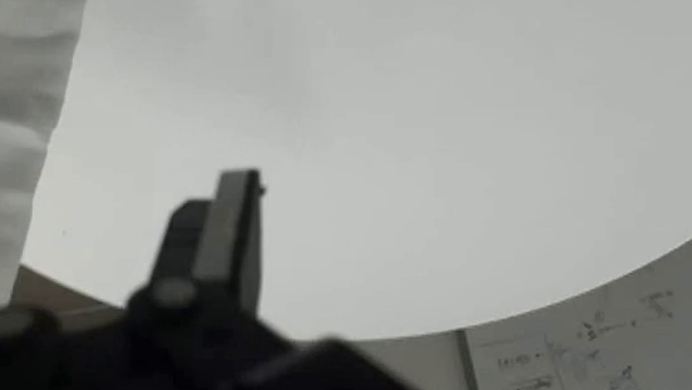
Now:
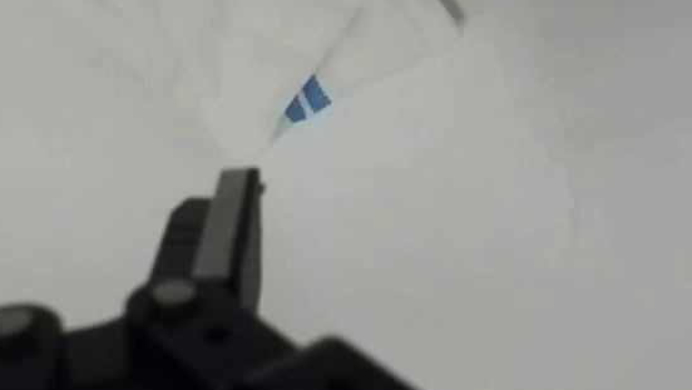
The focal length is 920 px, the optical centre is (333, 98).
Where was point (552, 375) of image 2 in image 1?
[450, 80]
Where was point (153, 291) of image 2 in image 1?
on the gripper
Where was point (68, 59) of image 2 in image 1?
out of view
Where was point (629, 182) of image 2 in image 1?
out of view
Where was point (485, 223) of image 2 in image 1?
out of view
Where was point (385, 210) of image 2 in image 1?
out of view
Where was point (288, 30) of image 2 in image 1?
out of view
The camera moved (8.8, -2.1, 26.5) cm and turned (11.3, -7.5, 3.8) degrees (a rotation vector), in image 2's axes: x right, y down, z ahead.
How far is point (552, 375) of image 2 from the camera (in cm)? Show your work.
Match in image 1: (450, 80)
Lens distortion: small
With the camera's turn undone = (450, 80) rotated by (-11.3, 7.5, -3.8) degrees = (583, 253)
Shift in y = 253 − 375 = -122 px
Pixels from centre = 253 − 98 = 155 px
Depth = (focal length × move down − pixels from centre × move ahead) ÷ shift = (920 × (-2.1) − 155 × 26.5) ÷ (-122) = (-1932 − 4107.5) ÷ (-122) = -6039.5 ÷ (-122) = 49.5 cm
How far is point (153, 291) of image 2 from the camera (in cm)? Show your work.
Match in image 1: it moves with the camera, so can't triangulate
Depth ≈ 11.6 cm
